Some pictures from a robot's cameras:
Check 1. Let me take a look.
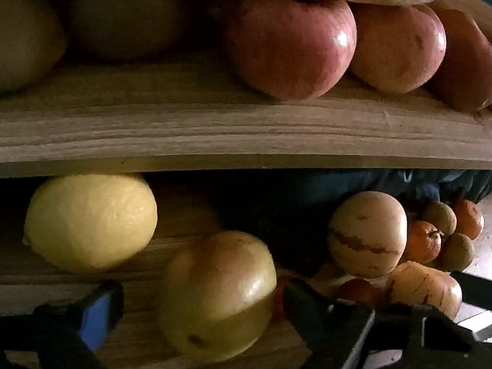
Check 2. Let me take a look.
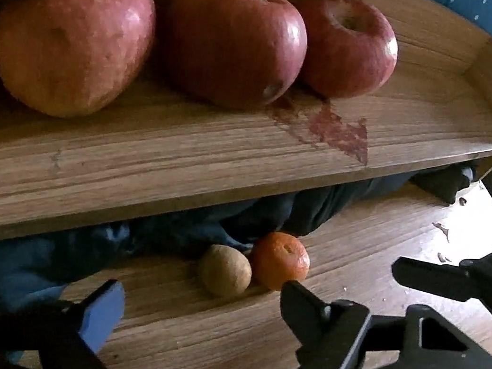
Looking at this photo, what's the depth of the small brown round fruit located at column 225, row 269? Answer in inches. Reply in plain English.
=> The small brown round fruit located at column 225, row 269 has a depth from the camera of 6.7 inches.
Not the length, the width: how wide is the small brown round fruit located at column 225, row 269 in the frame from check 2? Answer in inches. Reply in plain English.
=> The small brown round fruit located at column 225, row 269 in the frame from check 2 is approximately 1.1 inches in width.
